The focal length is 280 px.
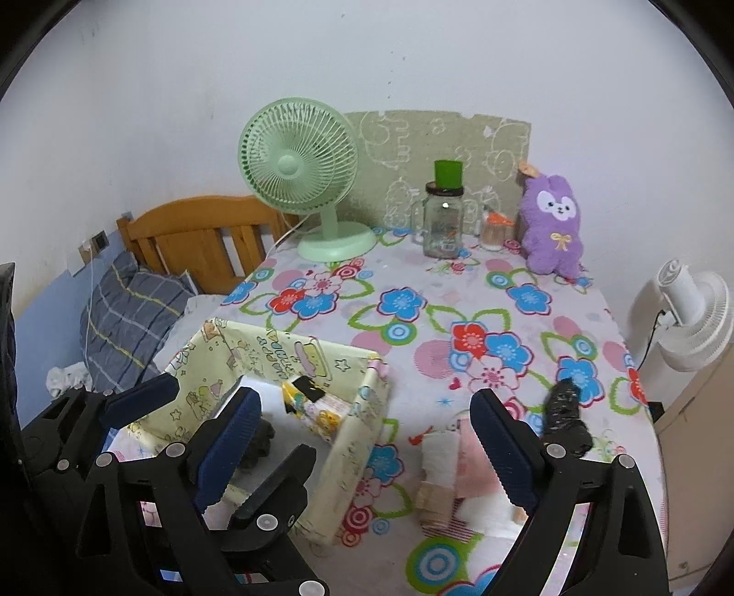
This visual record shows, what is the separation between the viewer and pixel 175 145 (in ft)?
2.024

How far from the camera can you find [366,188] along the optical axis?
1.998 feet

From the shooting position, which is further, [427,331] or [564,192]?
[564,192]

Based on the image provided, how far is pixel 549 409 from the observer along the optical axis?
24.3 centimetres

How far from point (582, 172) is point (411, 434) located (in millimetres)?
625

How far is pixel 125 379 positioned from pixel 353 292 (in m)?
0.766

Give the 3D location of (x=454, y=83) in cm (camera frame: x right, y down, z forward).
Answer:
(17.9, -45.9, 40.1)

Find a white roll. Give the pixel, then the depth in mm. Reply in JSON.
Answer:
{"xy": [441, 459], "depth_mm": 223}

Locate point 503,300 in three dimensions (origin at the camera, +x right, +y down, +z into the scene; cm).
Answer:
(22.1, -2.2, 41.1)

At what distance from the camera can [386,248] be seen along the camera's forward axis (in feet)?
1.867

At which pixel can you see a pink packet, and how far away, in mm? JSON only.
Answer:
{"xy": [473, 454], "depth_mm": 221}

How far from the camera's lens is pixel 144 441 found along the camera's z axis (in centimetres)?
16.2

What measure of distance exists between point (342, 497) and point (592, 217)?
28.15 inches

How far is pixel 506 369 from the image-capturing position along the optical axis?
311 mm

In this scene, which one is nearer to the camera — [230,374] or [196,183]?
[230,374]

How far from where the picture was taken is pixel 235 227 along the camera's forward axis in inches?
28.94

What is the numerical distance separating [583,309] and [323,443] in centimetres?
44.9

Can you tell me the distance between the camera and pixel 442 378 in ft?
1.028

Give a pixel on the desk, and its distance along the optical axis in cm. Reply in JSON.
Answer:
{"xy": [441, 321], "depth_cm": 38.6}

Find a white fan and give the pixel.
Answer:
(688,317)
